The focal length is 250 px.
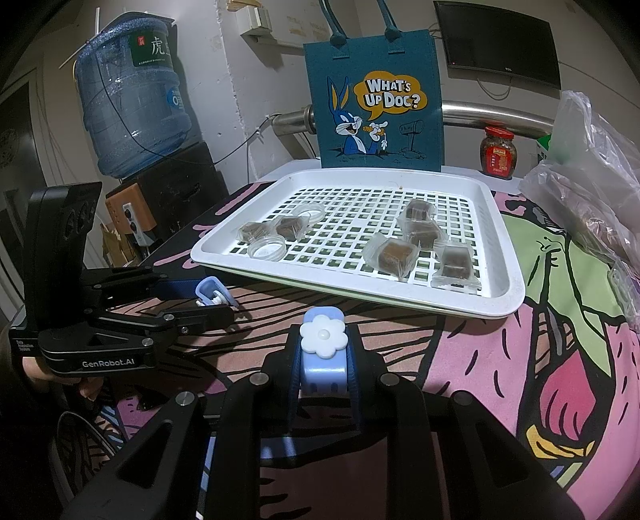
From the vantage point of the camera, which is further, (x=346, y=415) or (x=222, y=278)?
(x=222, y=278)

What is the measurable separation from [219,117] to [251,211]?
0.39 m

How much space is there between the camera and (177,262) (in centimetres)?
30.9

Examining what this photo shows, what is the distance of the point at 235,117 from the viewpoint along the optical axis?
19.36 inches

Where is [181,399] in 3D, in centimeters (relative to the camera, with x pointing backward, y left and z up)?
(-6.1, 4.5, -4.2)

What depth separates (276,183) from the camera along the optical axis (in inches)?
14.92

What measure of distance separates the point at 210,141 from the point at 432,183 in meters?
0.58

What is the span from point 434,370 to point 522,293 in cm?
8.3

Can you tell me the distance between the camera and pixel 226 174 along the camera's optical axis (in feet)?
2.04

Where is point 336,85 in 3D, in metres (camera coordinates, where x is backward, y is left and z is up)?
(-0.398, -0.031, 0.373)

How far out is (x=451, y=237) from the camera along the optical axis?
0.23 m

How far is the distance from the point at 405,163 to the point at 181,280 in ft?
1.44

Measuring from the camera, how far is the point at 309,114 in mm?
531

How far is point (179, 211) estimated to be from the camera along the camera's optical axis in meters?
0.49

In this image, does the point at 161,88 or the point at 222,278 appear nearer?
the point at 222,278

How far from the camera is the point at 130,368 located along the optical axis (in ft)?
0.31

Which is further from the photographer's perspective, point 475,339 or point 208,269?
point 208,269

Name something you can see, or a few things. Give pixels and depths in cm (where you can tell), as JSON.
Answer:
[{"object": "white lattice tray", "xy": [507, 287], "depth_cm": 13.9}, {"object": "water jug", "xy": [132, 92]}, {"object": "red-lidded jar", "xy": [498, 149], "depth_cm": 35.2}]
